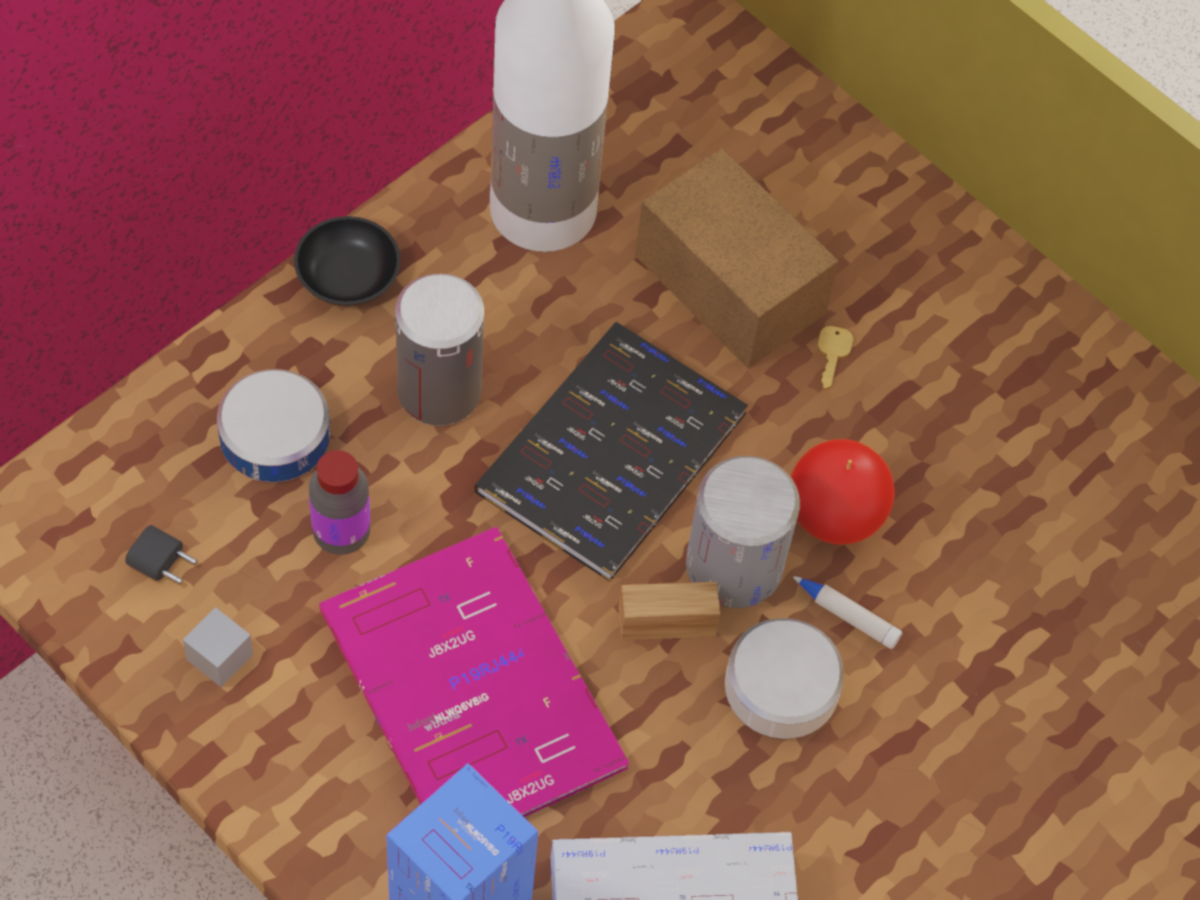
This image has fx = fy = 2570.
**Question:** Check whether the distance from the camera to the bowl at (347,260) exceeds 1.6 metres. Write 1 for yes and 0 for no.
**Answer:** 1

**Question:** Roughly how far is the surface at (811,301) from the bowl at (347,260) in the actual scene in meters? Round it.
**Answer:** 0.4 metres

**Question:** how about the can at (273,425), is it farther than 1.2 metres from the camera
Write 1 for yes and 0 for no.
**Answer:** 1

**Question:** From the camera, how far is the box at (735,257) in meters? Round it.
**Answer:** 2.0 metres

**Question:** Determine the distance from the charger at (156,554) to the surface at (283,335). (Unit: meters) Round it.
**Answer:** 0.2 metres

**Question:** Checking: how far is the surface at (1185,571) from my camera right now in meters? Round it.
**Answer:** 2.0 metres

**Question:** How far off is the surface at (901,645) from whoever took this picture in meters? Round it.
**Answer:** 1.9 metres

**Question:** I want to know how far the charger at (156,554) is from the camera. (Unit: meters) Round it.
**Answer:** 1.9 metres

